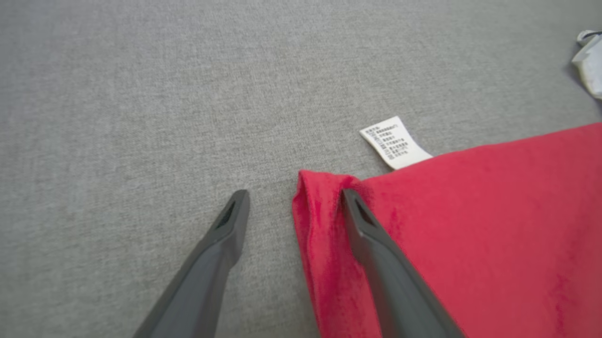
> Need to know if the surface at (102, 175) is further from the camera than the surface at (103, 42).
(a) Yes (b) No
b
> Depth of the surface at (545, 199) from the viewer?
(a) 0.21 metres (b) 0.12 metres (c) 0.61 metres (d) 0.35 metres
b
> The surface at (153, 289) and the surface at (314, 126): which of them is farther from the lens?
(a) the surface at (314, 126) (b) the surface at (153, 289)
a
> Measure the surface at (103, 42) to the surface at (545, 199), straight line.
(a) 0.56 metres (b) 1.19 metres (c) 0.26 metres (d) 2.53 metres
c
